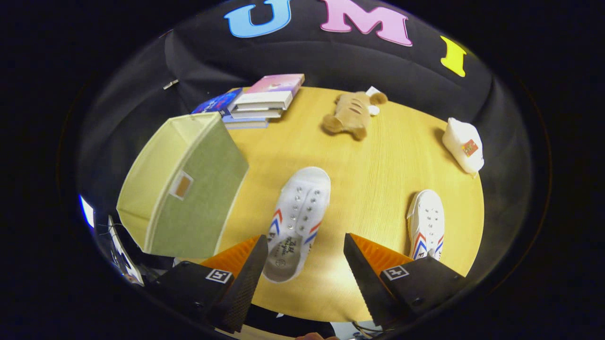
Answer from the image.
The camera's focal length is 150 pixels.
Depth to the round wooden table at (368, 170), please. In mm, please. 336 millimeters.
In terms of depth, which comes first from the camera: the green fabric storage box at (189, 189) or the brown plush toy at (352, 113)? The green fabric storage box.
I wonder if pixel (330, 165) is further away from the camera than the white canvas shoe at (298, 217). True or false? True.
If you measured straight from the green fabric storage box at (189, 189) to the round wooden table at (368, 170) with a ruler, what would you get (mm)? 357 millimeters.
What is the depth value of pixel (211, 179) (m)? 0.239 meters.
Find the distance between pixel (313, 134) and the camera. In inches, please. 16.3 inches.
